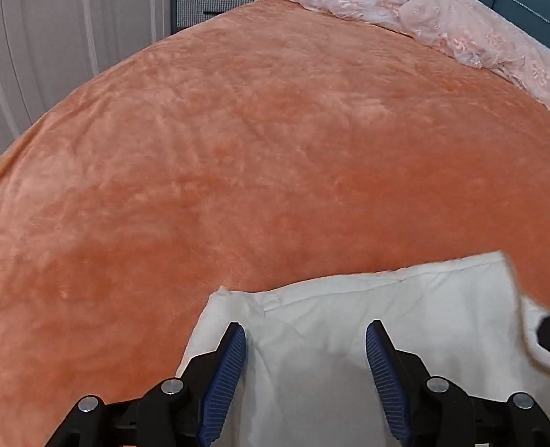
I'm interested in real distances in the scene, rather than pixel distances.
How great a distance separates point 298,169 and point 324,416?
0.177 m

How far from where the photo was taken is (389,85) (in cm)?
38.5

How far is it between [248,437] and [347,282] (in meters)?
0.093

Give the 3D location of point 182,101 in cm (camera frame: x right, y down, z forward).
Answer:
(-9.9, -12.9, 29.0)

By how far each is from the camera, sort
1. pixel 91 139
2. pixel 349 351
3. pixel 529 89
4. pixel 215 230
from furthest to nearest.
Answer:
1. pixel 529 89
2. pixel 91 139
3. pixel 215 230
4. pixel 349 351

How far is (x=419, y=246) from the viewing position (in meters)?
0.197

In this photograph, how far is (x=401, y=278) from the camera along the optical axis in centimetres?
15.7

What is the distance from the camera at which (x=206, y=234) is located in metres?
0.185

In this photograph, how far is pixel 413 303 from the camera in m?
0.146

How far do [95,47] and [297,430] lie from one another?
1247 mm

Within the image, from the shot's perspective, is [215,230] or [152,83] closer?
[215,230]

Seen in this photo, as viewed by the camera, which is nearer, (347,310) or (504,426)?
(504,426)

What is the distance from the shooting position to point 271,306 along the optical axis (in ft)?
0.470

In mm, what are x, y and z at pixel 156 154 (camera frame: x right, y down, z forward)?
(-99, -58, 232)

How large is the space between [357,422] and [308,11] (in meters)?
0.914

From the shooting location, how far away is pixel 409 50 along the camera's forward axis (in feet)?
1.909

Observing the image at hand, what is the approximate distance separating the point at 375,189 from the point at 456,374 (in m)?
0.152

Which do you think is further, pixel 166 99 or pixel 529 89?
pixel 529 89

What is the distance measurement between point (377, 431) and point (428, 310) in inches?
2.79

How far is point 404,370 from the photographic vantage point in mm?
77

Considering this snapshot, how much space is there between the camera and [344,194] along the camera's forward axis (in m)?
0.222

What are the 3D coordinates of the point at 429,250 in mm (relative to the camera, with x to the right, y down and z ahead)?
(111, 18, 196)

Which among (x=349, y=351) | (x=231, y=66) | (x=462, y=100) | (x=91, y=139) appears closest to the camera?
(x=349, y=351)
